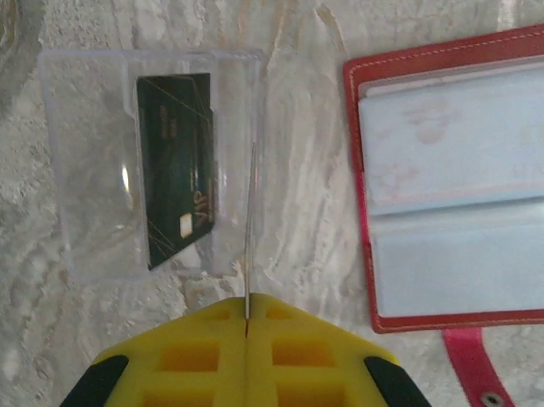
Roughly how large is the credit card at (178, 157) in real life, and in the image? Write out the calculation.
True size ≈ 8.5 cm
Edges: (172, 75), (185, 246)
Apparent size = √((185 - 172)² + (246 - 75)²) = 171 px
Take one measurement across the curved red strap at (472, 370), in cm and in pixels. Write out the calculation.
True size ≈ 2.1 cm
Edges: (458, 377), (491, 363)
Apparent size = √((491 - 458)² + (377 - 363)²) = 36 px
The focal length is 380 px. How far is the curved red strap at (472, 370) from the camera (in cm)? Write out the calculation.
Depth = focal length × true size / apparent size = 380 × 2.1 / 36 = 22.2 cm
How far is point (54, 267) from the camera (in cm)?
25.1
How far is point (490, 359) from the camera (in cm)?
22.5
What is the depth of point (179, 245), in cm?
19.1
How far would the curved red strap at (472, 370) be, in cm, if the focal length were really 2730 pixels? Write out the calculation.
Depth = focal length × true size / apparent size = 2730 × 2.1 / 36 = 159.2 cm
